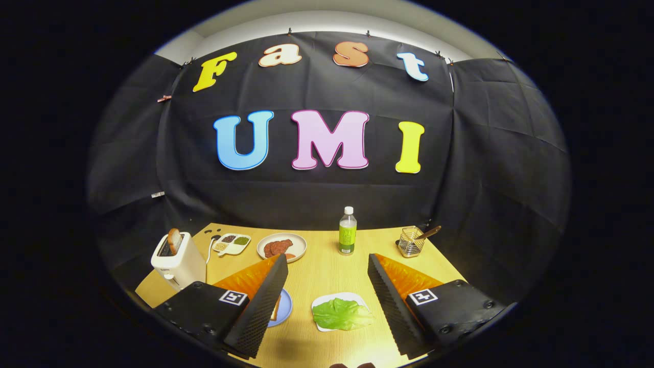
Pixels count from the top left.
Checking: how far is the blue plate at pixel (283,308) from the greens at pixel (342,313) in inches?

6.0

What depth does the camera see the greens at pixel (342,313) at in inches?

11.6

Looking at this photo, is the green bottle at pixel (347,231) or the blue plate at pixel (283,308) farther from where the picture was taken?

green bottle

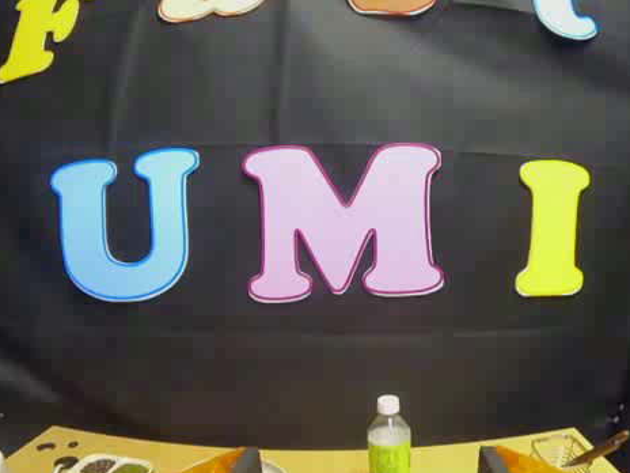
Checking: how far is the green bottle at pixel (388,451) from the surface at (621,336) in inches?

25.0

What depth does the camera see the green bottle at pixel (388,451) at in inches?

20.6

